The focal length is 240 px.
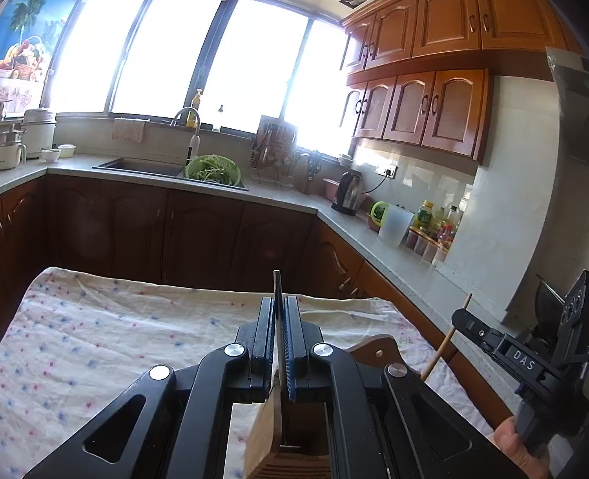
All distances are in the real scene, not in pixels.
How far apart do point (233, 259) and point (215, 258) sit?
0.304ft

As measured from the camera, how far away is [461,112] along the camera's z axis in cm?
71.6

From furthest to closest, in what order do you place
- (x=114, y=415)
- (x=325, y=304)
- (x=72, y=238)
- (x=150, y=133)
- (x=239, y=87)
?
(x=239, y=87)
(x=150, y=133)
(x=72, y=238)
(x=325, y=304)
(x=114, y=415)

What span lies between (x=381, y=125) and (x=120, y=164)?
1.515 m

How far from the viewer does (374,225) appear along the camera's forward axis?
1.109 metres

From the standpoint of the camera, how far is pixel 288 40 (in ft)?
4.623

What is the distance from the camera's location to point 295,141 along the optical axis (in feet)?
4.753

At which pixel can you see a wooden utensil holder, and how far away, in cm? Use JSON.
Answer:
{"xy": [268, 448], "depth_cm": 11.2}

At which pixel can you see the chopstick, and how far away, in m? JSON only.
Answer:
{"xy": [443, 346], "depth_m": 0.183}

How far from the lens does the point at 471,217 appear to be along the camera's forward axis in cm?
73.6

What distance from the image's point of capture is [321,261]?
1096mm

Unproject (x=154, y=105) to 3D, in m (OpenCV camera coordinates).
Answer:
(-0.979, -0.967, 1.326)

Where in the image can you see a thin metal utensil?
(277,287)

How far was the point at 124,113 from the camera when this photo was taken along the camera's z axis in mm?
1245

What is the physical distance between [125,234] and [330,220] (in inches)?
37.93

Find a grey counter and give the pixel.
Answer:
(366, 236)

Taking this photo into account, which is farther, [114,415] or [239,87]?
[239,87]

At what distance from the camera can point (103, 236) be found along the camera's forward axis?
2.960 feet

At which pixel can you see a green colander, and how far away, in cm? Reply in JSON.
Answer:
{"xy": [213, 173], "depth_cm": 120.7}

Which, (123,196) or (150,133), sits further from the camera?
(150,133)

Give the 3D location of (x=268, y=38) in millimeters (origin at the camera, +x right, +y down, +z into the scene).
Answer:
(-162, -1526, 1365)

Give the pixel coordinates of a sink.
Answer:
[143,167]

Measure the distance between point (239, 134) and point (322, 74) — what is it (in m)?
0.853
